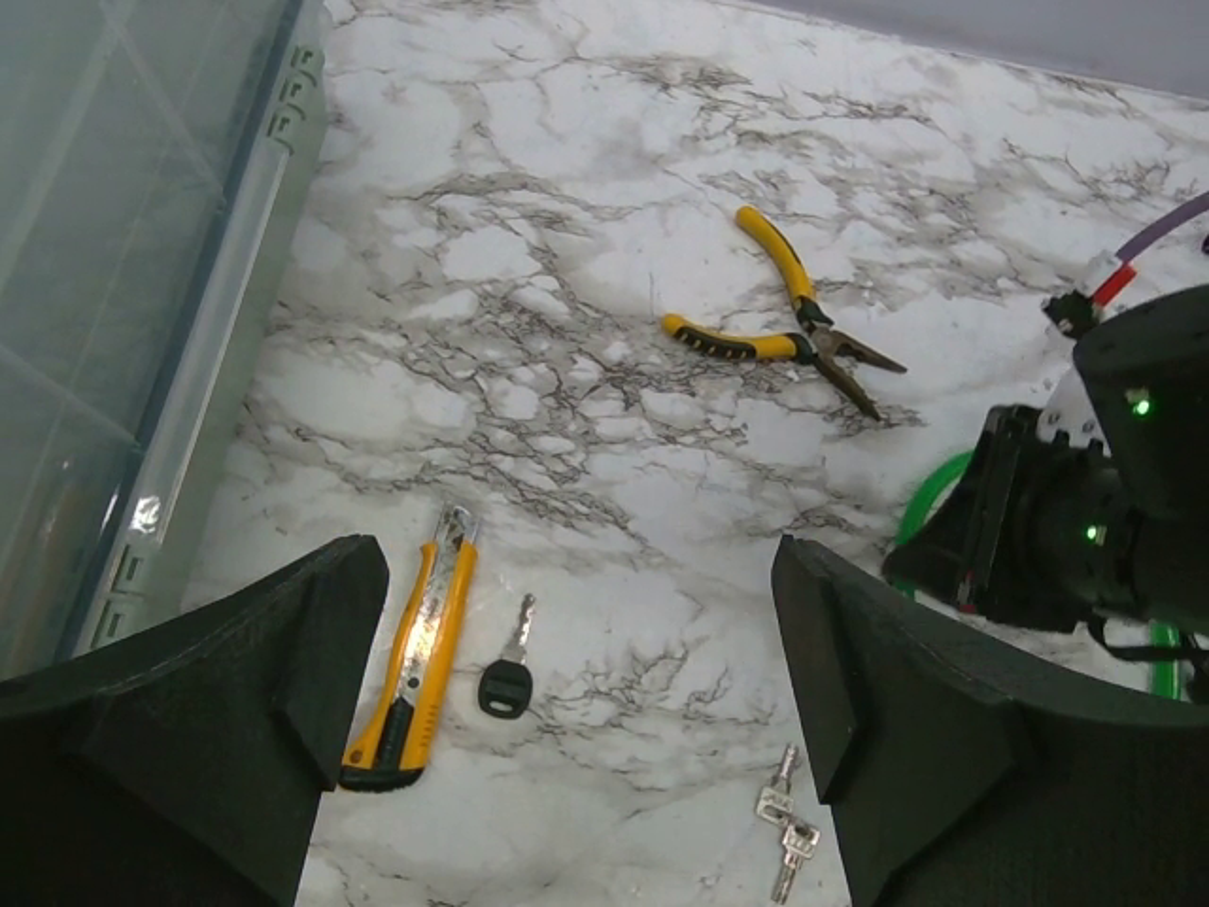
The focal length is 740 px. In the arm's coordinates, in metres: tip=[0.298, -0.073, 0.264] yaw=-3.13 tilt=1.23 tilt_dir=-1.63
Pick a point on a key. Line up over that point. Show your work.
Key: at (505, 684)
Spot straight below the gripper: (508, 665)
Gap right in the picture ≈ -0.001 m
Gap up in the picture ≈ -0.010 m
Picture right, in the arm's axes = (cos(yaw), sin(yaw)) = (cos(-3.13), sin(-3.13)) = (-1.000, -0.012)
Picture up, in the arm's axes = (-sin(yaw), cos(yaw)) = (0.012, -1.000)
Move = gap right · picture right + gap up · picture up = -0.001 · (-1.000, -0.012) + (-0.010) · (0.012, -1.000) = (0.001, 0.010) m
New position = tip + move = (0.298, -0.073) + (0.001, 0.010) = (0.299, -0.063) m
Distance to move = √(0.001² + 0.010²) = 0.010 m
Lined up before moving (within 0.02 m)? 0.010 < 0.02, so yes
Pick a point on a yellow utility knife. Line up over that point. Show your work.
Yellow utility knife: at (388, 756)
Spot straight below the gripper: (508, 665)
Gap right in the picture ≈ -0.055 m
Gap up in the picture ≈ -0.043 m
Picture right, in the arm's axes = (cos(yaw), sin(yaw)) = (cos(-3.13), sin(-3.13)) = (-1.000, -0.012)
Picture up, in the arm's axes = (-sin(yaw), cos(yaw)) = (0.012, -1.000)
Move = gap right · picture right + gap up · picture up = -0.055 · (-1.000, -0.012) + (-0.043) · (0.012, -1.000) = (0.054, 0.044) m
New position = tip + move = (0.298, -0.073) + (0.054, 0.044) = (0.352, -0.029) m
Distance to move = √(0.054² + 0.044²) = 0.070 m
Lined up before moving (within 0.02 m)? 0.070 ≥ 0.02, so no
